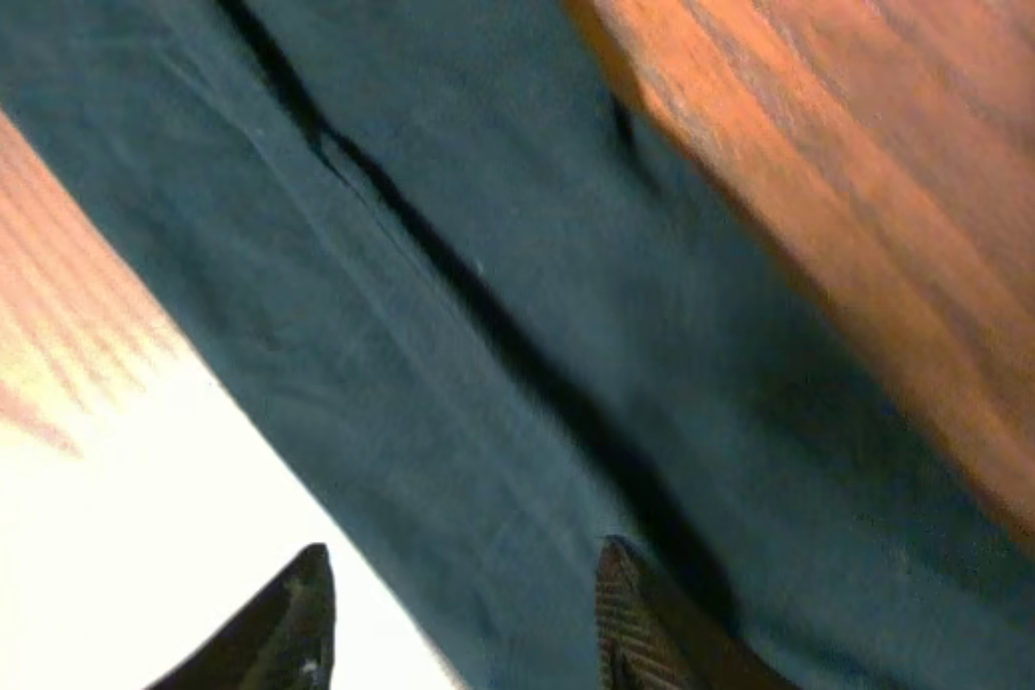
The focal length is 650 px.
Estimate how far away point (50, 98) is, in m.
0.211
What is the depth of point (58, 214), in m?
0.216
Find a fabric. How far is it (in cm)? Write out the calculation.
Pixel: (487, 310)
Edges: (332, 512), (706, 186)
Apparent span = √((706 − 332)² + (512 − 186)²) = 496 px
Actual span ≈ 13.8 cm
Distance = focal length × actual span / apparent span = 650 × 13.8 / 496 = 18.1 cm
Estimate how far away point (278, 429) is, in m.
0.197
